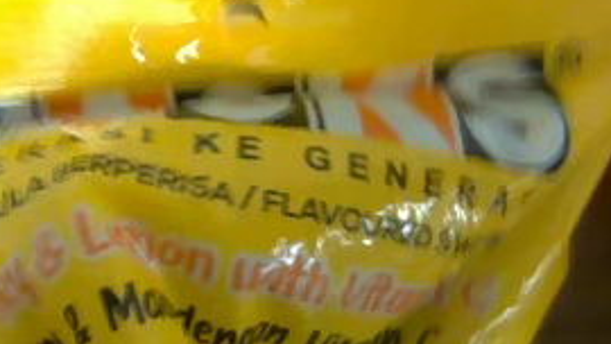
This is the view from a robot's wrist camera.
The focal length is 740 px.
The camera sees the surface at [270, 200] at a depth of 3.5 in.
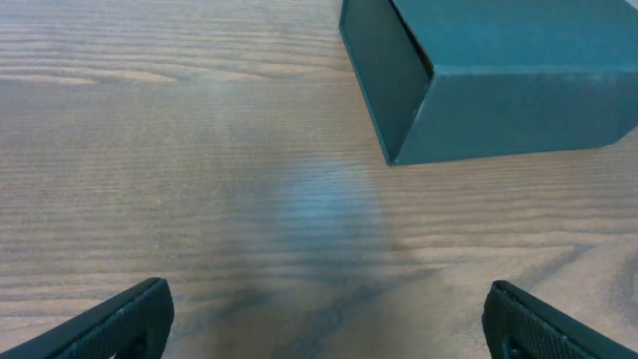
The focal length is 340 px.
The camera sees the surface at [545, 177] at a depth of 10.4 in.
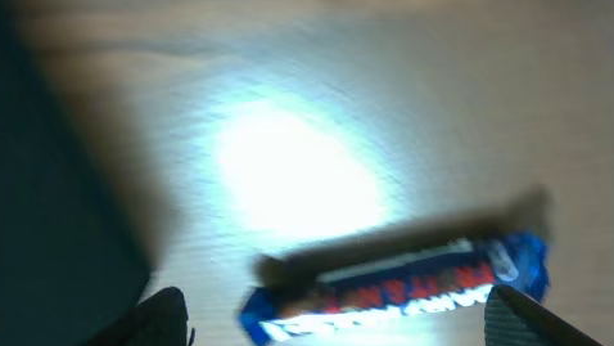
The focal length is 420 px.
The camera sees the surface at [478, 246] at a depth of 7.2 in.
